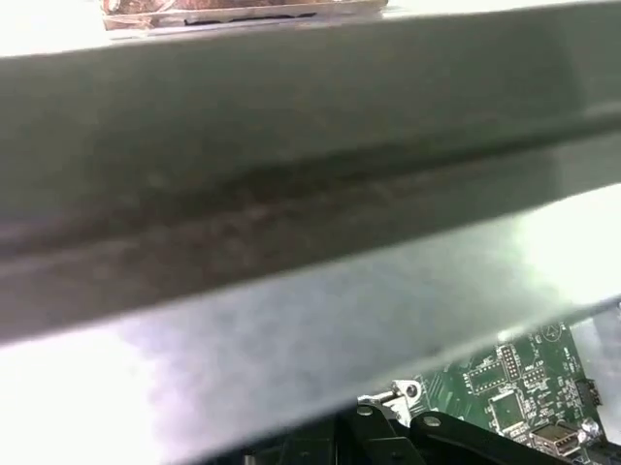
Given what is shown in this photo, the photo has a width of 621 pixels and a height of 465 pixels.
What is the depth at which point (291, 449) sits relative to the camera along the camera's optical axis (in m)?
0.095

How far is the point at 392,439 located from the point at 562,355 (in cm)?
13.6

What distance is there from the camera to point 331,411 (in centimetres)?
13.0

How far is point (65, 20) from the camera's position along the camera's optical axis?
19.2 cm

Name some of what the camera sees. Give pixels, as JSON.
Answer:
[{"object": "case wall", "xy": [291, 194]}]

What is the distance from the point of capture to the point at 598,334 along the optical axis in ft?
0.725

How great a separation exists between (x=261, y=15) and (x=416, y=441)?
0.220 meters

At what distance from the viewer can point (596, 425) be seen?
194 mm

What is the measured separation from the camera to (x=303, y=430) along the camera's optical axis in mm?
117

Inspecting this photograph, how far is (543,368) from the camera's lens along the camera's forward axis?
193 millimetres

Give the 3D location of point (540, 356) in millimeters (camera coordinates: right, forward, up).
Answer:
(118, 194, -61)

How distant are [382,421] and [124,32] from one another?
8.54 inches

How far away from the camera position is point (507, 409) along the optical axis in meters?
0.185

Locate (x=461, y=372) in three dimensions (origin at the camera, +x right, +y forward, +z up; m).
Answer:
(0.072, 0.183, -0.065)
